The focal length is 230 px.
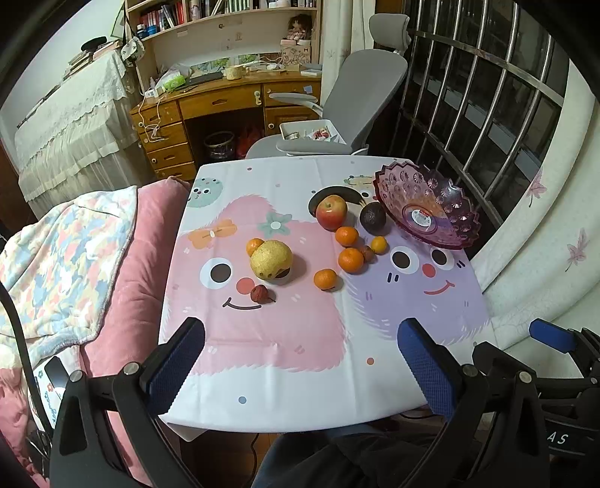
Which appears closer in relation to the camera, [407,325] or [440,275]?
[407,325]

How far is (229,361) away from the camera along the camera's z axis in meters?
0.332

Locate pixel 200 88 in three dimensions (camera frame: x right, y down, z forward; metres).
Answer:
(-0.552, -0.940, 0.965)

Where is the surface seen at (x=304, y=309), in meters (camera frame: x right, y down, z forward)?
(0.010, 0.092, 0.384)

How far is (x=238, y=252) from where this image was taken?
0.447 meters

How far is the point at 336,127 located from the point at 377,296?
0.779 m

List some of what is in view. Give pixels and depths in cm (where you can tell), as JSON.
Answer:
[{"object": "red apple", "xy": [330, 211], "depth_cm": 44.0}, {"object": "dark avocado", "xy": [372, 218], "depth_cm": 43.6}, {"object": "wooden desk", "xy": [225, 101], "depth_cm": 103.8}, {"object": "yellow pear", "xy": [270, 260], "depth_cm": 36.6}, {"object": "cartoon tablecloth", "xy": [300, 338], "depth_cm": 35.7}, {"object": "empty purple glass bowl", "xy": [443, 195]}]

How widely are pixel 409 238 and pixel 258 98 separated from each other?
3.683 feet

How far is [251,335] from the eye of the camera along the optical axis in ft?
1.175

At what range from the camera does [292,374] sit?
0.324 metres

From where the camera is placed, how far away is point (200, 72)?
1186mm

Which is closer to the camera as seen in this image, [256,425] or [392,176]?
[256,425]

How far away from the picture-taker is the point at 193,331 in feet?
0.320

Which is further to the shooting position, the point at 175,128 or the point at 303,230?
the point at 175,128

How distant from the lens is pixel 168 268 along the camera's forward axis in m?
0.665

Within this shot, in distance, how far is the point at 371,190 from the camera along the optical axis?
548mm

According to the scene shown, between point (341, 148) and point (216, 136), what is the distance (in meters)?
1.305

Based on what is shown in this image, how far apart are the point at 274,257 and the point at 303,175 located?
303mm
